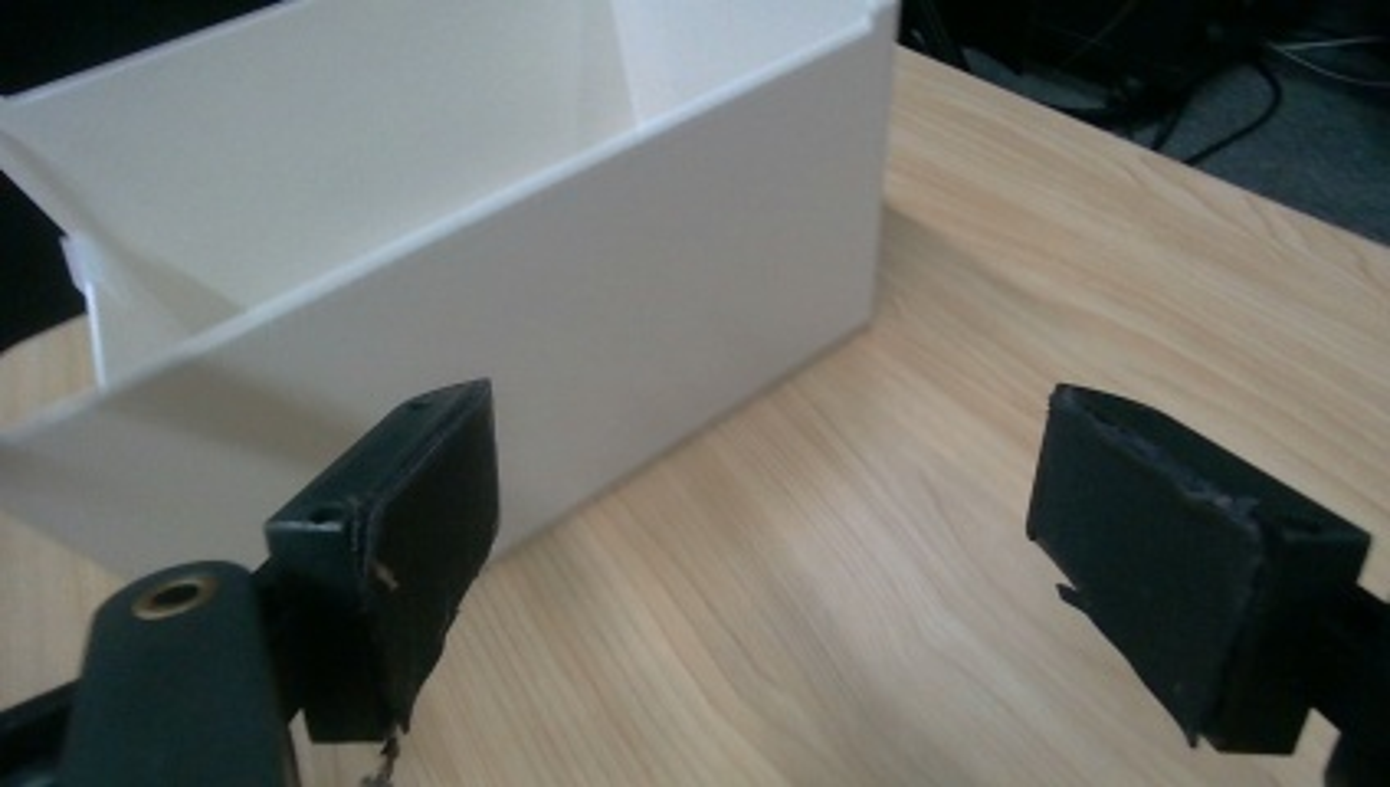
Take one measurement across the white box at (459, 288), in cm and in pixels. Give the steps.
True size ≈ 30.1 cm
Edges: (83, 288), (873, 288)
Size in pixels = 873 - 83 = 790 px
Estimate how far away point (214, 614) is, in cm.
5.8
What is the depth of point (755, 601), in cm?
25.8
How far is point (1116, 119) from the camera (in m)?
1.41
